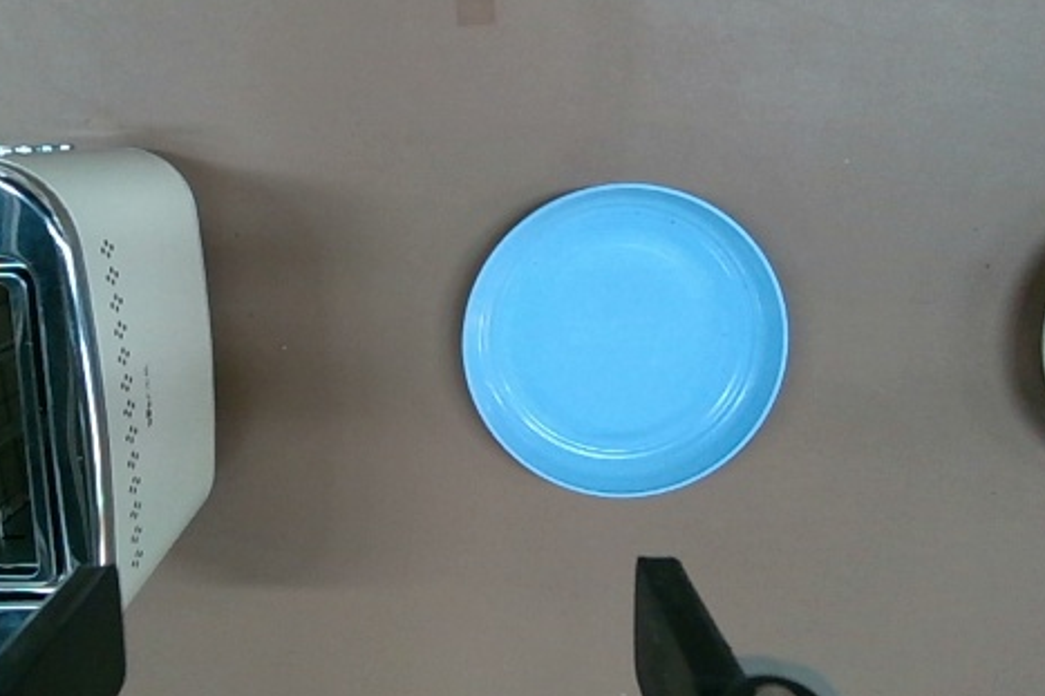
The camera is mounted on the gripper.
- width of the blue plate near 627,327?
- I'd estimate 19.7 centimeters.
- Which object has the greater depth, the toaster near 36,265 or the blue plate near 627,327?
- It's the blue plate.
